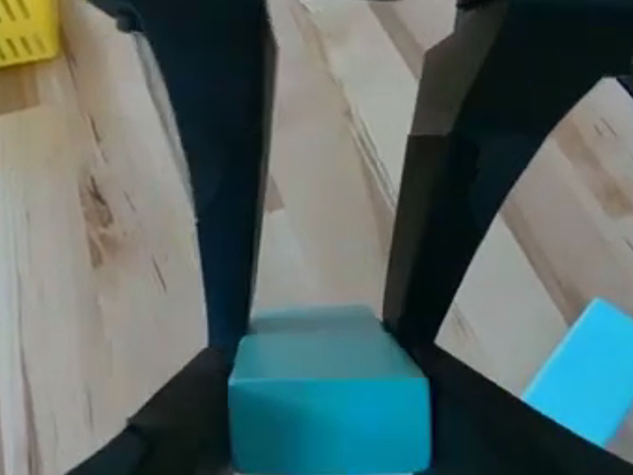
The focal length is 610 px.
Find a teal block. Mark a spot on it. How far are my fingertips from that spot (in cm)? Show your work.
Where the fingertips would meet: pixel (318, 377), depth ≈ 11.0 cm
Teal block: pixel (329, 408), depth ≈ 8.6 cm
Forward = object depth - fingertip depth = 8.6 - 11.0 = -2.4 cm
Right of the fingertips ≈ -0.1 cm
Down from the fingertips ≈ 0.0 cm
Total distance = sqrt(forward^2 + right^2 + down^2) = sqrt((-2.4)^2 + (-0.1)^2 + 0.0^2) = 2.4 cm
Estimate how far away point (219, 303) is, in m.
0.112
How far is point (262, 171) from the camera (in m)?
0.105
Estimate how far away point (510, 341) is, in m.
0.235
